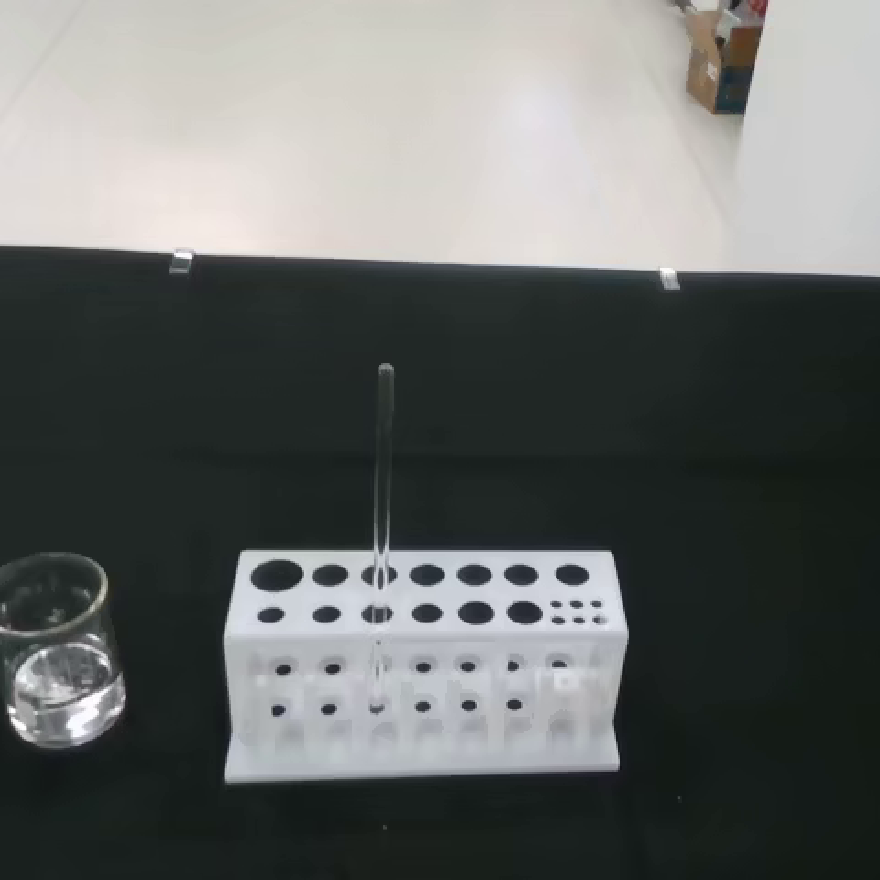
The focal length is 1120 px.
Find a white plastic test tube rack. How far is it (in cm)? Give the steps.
Position in the image: (505, 642)
Opposite edges: (228, 666), (622, 666)
Size in pixels = 622 - 228 = 394 px
True size ≈ 22.7 cm
Distance = focal length * true size / size in pixels = 1120 * 22.7 / 394 = 64.5 cm
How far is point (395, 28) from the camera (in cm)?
388.5
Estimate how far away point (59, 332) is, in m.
0.994
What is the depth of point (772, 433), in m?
0.988
